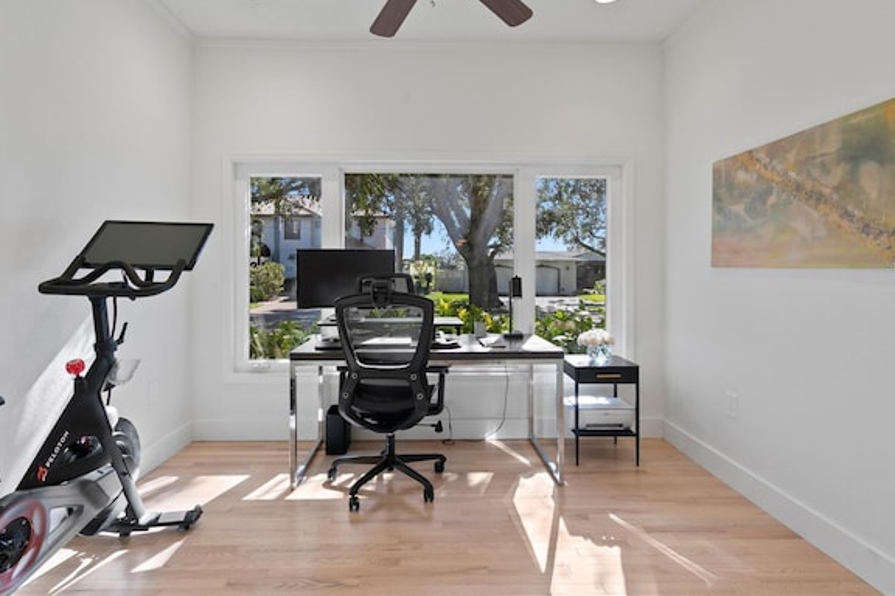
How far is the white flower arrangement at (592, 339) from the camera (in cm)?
314.3
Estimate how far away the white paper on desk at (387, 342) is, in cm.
246.7
